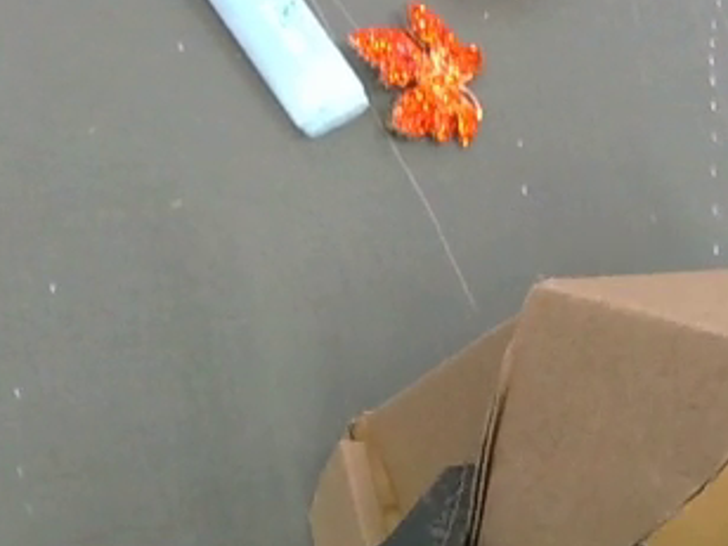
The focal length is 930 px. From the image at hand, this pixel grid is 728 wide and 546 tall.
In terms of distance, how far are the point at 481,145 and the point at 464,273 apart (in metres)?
0.045

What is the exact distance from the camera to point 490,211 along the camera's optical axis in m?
0.285

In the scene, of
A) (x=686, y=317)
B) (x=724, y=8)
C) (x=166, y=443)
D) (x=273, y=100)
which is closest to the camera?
(x=686, y=317)

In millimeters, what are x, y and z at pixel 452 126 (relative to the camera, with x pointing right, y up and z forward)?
(28, 45, 289)

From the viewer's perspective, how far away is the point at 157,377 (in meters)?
0.240

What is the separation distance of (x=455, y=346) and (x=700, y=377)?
0.177m

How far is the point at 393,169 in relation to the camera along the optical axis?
0.281 metres

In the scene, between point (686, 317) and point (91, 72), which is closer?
point (686, 317)

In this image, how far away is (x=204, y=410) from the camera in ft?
0.786

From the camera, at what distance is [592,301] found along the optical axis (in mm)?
108

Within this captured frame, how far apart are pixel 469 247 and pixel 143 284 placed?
9.3cm

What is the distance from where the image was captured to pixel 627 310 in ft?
0.333

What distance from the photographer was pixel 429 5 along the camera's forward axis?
30.8cm

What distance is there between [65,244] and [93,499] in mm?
65

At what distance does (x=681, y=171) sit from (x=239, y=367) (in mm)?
167

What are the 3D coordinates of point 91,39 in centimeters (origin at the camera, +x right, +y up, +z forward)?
(-7.3, 6.3, 27.2)

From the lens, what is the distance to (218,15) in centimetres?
28.5

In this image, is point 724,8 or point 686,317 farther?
point 724,8

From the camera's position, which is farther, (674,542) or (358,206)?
(358,206)

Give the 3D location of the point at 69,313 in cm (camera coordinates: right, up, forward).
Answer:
(-7.2, -1.1, 24.1)

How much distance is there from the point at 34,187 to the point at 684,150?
0.205m

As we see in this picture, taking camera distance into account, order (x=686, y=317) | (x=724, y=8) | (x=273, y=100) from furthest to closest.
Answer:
(x=724, y=8)
(x=273, y=100)
(x=686, y=317)

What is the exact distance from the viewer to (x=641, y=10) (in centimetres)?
33.5
